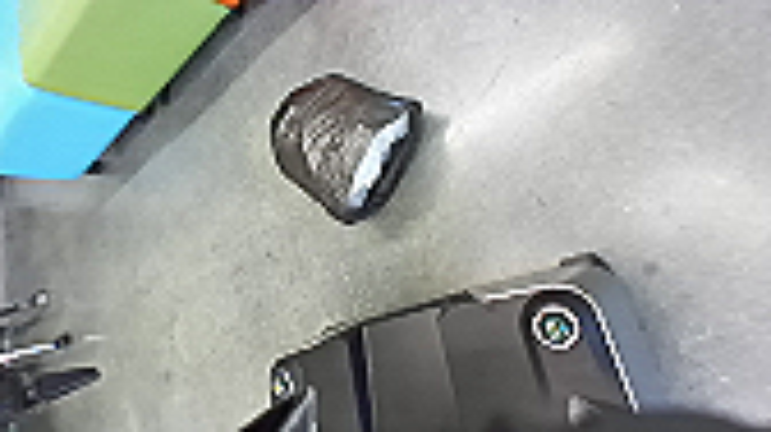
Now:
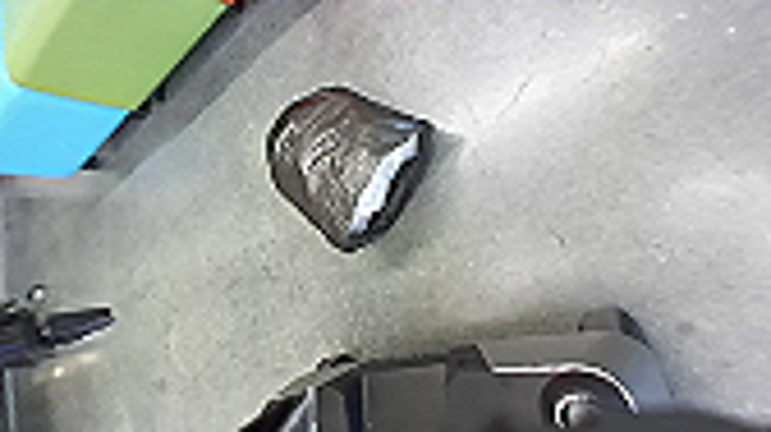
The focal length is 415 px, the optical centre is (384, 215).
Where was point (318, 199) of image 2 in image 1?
[319, 174]
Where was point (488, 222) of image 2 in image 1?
[474, 190]
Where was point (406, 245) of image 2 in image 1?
[401, 219]
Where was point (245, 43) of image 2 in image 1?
[246, 45]
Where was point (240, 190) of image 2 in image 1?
[244, 181]
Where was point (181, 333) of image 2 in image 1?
[185, 323]
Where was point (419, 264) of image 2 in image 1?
[414, 234]
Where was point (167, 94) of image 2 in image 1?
[171, 97]
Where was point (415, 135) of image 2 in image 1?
[406, 114]
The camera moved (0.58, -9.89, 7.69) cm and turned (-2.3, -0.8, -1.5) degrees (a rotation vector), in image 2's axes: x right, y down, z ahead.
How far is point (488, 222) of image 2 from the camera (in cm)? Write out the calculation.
Same point in image 1: (474, 190)
Lens distortion: small
Corrected for the turn = (474, 190) rotated by (2.3, 0.8, 1.5) degrees = (481, 176)
Shift in y = 176 - 222 = -46 px
Pixels from centre = 176 - 215 = -39 px
Depth = (focal length * move down - pixels from centre * move ahead) / shift = (415 * (-9.89) - (-39) * 7.69) / (-46) = (-4104.35 - (-299.91)) / (-46) = -3804.44 / (-46) = 82.7 cm
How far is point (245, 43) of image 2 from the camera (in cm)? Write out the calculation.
Same point in image 1: (246, 45)
Lens distortion: small
Corrected for the turn = (246, 45) rotated by (2.3, 0.8, 1.5) degrees = (255, 22)
Shift in y = 22 - 43 = -21 px
Pixels from centre = 22 - 215 = -193 px
Depth = (focal length * move down - pixels from centre * move ahead) / shift = (415 * (-9.89) - (-193) * 7.69) / (-21) = (-4104.35 - (-1484.17)) / (-21) = -2620.18 / (-21) = 124.8 cm
